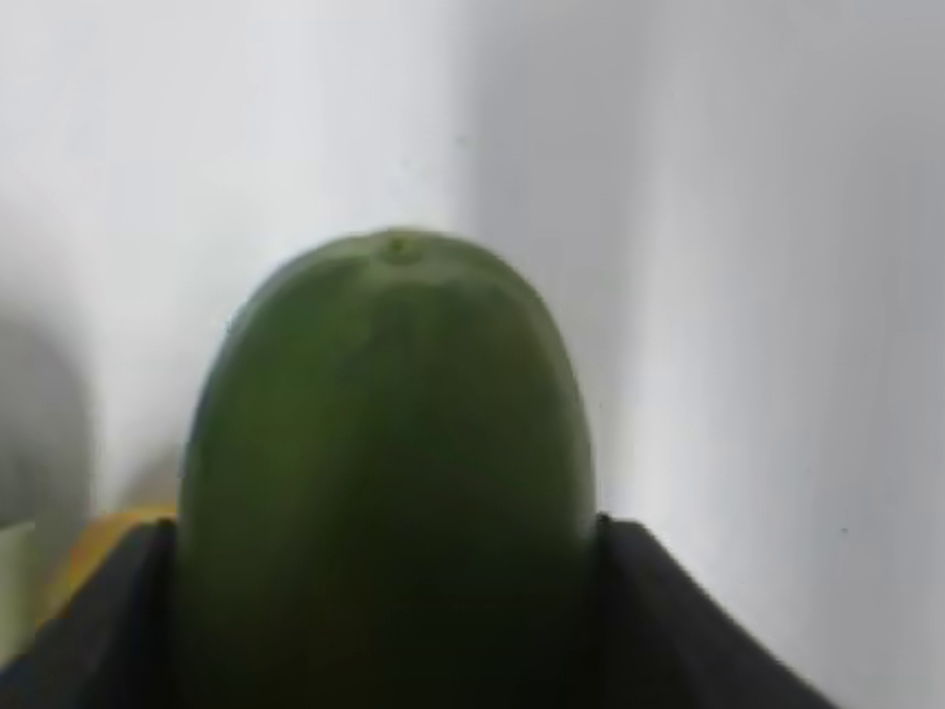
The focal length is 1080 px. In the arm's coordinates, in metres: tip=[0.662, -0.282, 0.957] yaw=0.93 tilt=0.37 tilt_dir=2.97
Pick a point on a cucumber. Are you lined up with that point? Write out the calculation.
Cucumber: at (386, 450)
Where the gripper would land: (382, 594)
Offset right in the picture ≈ 0.004 m
Offset up in the picture ≈ 0.021 m
Picture right, in the arm's axes = (cos(yaw), sin(yaw)) = (cos(0.93), sin(0.93)) = (0.598, 0.802)
Picture up, in the arm's axes = (-sin(yaw), cos(yaw)) = (-0.802, 0.598)
Move = offset right * picture right + offset up * picture up = 0.004 * (0.598, 0.802) + 0.021 * (-0.802, 0.598) = (-0.014, 0.016) m
Goal = tip + move = (0.662, -0.282) + (-0.014, 0.016) = (0.648, -0.266) m
Length of the move = sqrt((-0.014)^2 + 0.016^2) = 0.021 m
Lined up (within 0.02 m)? 0.021 >= 0.02, so no
